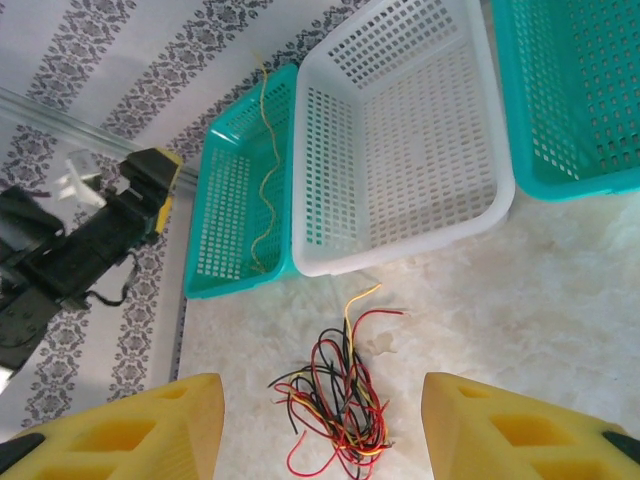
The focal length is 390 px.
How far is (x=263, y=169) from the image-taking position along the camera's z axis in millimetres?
769

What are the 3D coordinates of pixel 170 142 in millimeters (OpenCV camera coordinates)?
(-344, -234, 899)

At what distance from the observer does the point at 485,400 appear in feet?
0.24

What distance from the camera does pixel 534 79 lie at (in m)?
0.36

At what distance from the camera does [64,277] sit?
39.5 centimetres

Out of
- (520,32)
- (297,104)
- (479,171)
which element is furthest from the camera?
(297,104)

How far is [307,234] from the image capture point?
19.48 inches

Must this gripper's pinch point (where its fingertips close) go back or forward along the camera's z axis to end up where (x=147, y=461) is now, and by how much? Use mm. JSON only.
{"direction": "back", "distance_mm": 37}

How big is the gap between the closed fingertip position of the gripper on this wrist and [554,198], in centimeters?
27.3

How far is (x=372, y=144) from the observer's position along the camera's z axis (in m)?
0.58

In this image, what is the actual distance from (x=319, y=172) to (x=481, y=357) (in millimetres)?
305

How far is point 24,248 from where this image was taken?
0.37 meters

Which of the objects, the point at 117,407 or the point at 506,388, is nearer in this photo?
the point at 117,407

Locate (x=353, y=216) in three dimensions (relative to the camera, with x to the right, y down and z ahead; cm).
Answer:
(4.6, -3.9, 54.8)

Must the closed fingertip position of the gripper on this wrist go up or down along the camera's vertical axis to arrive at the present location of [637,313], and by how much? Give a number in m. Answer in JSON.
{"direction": "down", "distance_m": 0.022}

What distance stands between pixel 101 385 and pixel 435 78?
32.09 inches

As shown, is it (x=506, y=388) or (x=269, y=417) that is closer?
(x=506, y=388)

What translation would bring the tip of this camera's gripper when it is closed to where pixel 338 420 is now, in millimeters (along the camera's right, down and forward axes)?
(22, 182, 390)

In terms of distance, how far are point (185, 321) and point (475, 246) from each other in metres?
0.64

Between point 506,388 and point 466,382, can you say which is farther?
point 506,388

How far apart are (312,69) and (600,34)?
1.157ft

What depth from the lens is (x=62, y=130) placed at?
0.81 m

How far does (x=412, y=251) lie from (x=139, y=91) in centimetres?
64.6

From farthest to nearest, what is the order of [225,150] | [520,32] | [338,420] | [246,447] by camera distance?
1. [225,150]
2. [246,447]
3. [338,420]
4. [520,32]

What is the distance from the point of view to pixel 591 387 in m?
0.33

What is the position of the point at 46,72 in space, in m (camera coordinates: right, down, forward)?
(-0.493, -0.310, 0.701)
